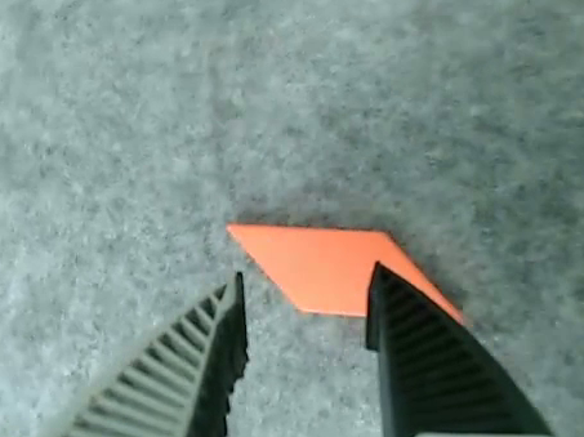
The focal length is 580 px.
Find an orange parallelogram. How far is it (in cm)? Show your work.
Pixel: (321, 268)
Edges: (341, 315), (346, 229)
Span in pixels = √((346 - 341)² + (315 - 229)²) = 86 px
True span ≈ 2.6 cm
Depth = focal length · true span / span in pixels = 580 · 2.6 / 86 = 17.5 cm
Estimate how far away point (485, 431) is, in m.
0.082
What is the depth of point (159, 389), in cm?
9.1
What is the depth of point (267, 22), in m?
0.183
